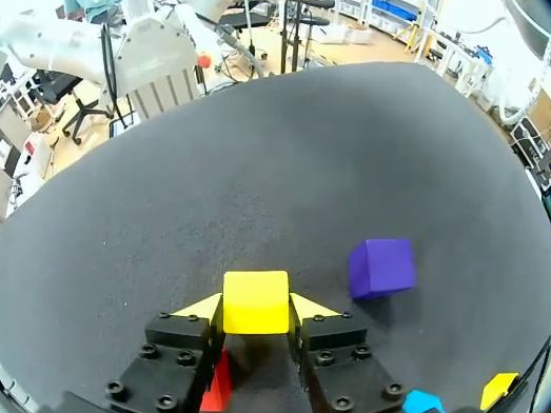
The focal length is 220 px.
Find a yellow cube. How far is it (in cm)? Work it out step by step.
Pixel: (255, 300)
Edge pixels: (222, 302), (289, 302)
Size in the image = 289 − 222 = 67 px
Physical size ≈ 3.0 cm
Distance = focal length × physical size / size in the image = 220 × 3.0 / 67 = 9.9 cm
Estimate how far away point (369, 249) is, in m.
0.109
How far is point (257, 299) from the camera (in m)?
0.096
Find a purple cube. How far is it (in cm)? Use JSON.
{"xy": [380, 269], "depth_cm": 10.4}
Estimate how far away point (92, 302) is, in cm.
12.0
